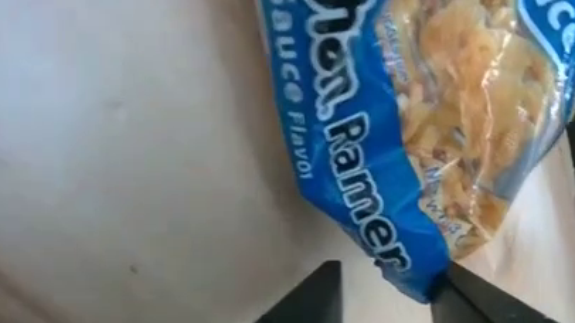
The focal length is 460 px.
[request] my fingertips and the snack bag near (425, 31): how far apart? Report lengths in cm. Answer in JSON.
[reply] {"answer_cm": 5.7}
